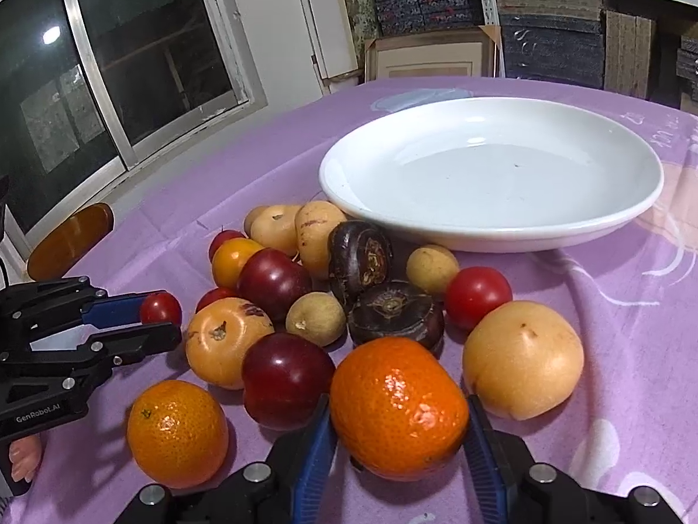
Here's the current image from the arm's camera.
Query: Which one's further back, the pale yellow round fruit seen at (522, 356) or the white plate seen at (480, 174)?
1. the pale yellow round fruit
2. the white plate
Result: 2
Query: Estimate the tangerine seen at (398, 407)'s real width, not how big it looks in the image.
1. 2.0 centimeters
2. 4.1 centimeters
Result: 2
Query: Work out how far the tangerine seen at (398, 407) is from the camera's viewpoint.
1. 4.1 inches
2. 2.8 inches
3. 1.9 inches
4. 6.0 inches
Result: 1
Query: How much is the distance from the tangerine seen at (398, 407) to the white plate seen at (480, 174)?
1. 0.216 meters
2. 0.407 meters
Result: 1
